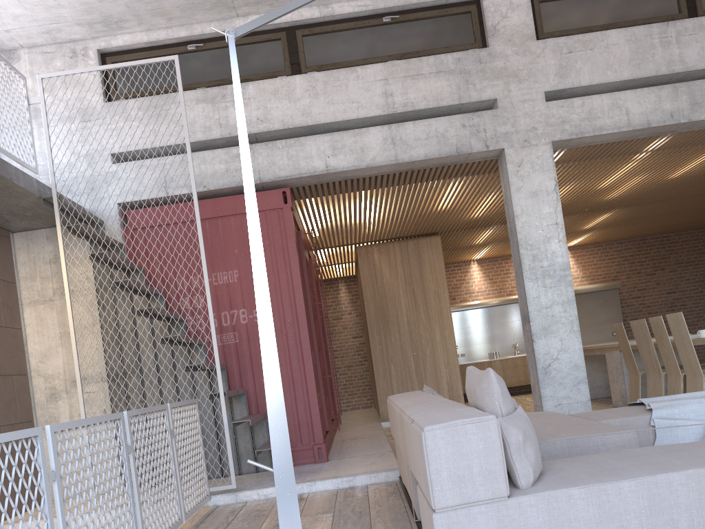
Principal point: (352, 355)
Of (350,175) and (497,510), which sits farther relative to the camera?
(350,175)

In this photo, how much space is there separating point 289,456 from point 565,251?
4.91 m

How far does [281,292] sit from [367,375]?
7.90 metres

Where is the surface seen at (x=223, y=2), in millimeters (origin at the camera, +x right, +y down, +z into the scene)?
(-1372, -3751, 6417)

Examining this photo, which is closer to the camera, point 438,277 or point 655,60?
point 655,60

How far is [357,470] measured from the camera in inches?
228

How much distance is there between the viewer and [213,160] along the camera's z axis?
6.67 metres

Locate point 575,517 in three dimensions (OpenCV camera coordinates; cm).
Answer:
(94, 68, 255)

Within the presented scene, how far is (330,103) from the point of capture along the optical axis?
6677 mm

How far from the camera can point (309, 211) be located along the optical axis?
8187 millimetres

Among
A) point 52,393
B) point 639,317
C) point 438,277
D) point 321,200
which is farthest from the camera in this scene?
point 639,317

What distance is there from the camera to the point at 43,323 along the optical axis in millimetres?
6649

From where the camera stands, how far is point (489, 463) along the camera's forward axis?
100 inches

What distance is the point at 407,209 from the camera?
8.82 meters

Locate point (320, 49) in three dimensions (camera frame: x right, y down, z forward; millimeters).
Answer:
(-360, -3446, 6797)

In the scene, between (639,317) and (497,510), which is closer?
(497,510)

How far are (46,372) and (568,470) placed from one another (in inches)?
228

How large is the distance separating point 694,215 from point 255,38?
32.8 ft

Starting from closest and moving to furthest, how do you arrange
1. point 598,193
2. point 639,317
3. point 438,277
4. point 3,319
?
point 3,319
point 598,193
point 438,277
point 639,317

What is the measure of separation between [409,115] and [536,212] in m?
1.79

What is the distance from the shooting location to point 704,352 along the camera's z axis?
14.4 meters

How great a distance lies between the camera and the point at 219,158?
21.9 feet

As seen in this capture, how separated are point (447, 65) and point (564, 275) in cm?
265
